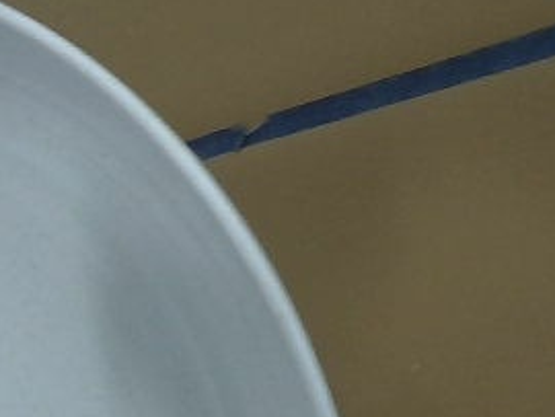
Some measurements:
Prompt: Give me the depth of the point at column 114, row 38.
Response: 41.0 centimeters

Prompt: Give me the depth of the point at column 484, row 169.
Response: 32.7 centimeters

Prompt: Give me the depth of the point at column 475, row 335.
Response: 33.5 centimeters

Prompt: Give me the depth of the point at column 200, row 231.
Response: 16.9 centimeters

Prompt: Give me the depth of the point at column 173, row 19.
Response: 39.2 centimeters

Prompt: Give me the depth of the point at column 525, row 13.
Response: 31.5 centimeters

